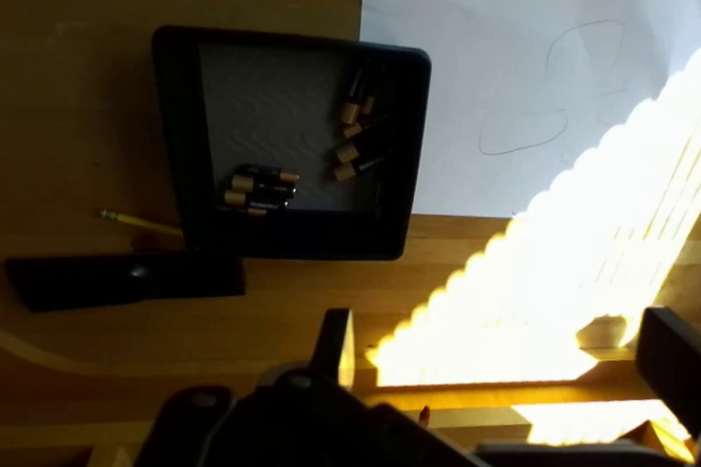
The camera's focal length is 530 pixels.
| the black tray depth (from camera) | 38.9 cm |
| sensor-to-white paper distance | 43.0 cm |
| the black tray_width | 17.4 cm |
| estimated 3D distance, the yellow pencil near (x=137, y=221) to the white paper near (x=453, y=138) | 26.9 cm |
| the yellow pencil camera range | 44.3 cm |
